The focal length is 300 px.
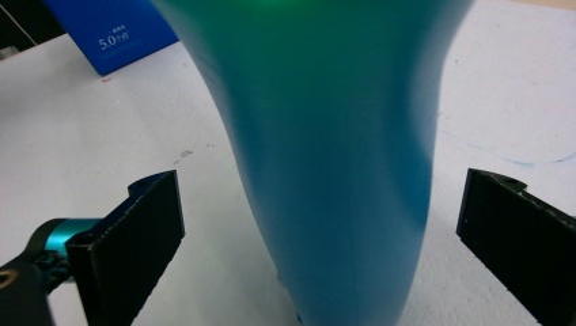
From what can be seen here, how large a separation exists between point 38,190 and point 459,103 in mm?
323

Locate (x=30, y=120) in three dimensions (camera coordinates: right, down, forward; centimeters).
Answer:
(-26.6, -4.4, 30.3)

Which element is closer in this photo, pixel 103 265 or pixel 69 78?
pixel 103 265

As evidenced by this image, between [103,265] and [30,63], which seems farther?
[30,63]

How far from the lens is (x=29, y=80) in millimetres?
370

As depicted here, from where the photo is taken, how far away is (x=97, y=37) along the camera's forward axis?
12.44 inches

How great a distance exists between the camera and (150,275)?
0.077 m

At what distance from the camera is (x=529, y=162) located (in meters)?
0.169

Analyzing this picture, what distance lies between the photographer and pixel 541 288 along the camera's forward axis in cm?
6.6

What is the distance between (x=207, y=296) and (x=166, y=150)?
0.128 metres

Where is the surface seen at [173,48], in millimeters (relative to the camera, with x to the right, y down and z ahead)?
(-140, -140, 360)

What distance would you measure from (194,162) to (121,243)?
0.156 meters

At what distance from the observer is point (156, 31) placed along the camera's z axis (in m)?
0.349

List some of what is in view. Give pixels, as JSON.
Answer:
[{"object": "bottle", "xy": [333, 169]}]

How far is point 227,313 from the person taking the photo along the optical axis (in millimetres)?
142

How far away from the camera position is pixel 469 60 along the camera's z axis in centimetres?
24.2

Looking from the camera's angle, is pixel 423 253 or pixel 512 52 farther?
pixel 512 52

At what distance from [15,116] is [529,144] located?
460mm
